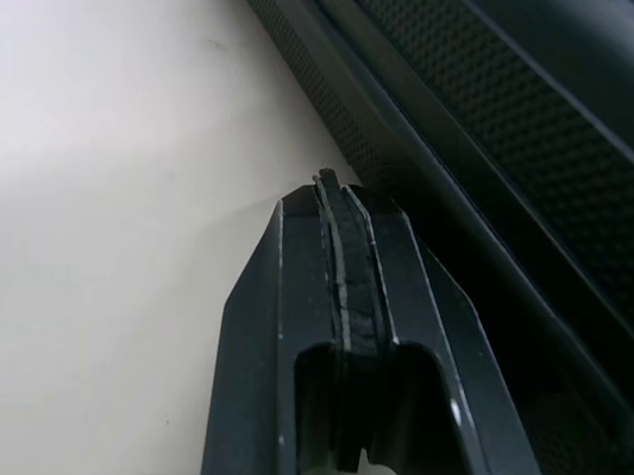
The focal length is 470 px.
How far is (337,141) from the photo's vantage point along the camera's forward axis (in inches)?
4.13

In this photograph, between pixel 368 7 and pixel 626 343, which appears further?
pixel 368 7

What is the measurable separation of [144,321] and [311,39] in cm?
6.7

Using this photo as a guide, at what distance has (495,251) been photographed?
0.222 feet

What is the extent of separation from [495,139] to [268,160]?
6.0 cm

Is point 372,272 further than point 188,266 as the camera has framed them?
No

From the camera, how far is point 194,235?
0.099 m

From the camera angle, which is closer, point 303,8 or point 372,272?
point 372,272

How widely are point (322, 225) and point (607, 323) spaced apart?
3.9cm

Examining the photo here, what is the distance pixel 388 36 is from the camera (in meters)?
0.078

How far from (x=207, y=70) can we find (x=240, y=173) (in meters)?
0.037

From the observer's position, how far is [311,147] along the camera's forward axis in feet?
0.378

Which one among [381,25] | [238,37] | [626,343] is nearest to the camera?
[626,343]

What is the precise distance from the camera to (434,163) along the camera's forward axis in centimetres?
7.4

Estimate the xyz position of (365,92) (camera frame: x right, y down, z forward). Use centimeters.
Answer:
(0.9, -2.6, 8.4)

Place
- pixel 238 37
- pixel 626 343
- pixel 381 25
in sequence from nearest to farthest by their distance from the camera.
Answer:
pixel 626 343 → pixel 381 25 → pixel 238 37

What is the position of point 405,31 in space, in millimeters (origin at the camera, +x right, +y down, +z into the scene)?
(14, -33, 74)

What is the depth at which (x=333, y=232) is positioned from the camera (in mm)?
68

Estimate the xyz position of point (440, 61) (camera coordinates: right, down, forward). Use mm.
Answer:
(18, -26, 69)

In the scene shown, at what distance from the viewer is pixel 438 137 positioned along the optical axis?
0.239ft

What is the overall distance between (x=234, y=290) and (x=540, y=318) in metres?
0.042

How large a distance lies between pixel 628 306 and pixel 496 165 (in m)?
0.024

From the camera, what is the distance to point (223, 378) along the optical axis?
0.178 feet
